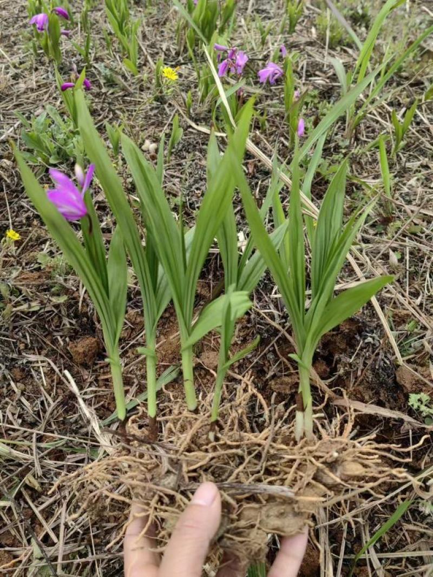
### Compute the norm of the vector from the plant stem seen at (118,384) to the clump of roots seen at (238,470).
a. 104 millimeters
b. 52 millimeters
a.

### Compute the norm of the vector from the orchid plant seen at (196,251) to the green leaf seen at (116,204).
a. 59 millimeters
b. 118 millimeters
a.

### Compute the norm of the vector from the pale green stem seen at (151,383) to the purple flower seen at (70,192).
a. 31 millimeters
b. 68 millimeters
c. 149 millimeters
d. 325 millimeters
c.

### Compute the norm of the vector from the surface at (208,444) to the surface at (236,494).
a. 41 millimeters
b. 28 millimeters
a.

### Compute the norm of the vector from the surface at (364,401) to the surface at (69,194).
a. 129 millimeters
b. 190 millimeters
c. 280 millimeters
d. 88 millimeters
c.

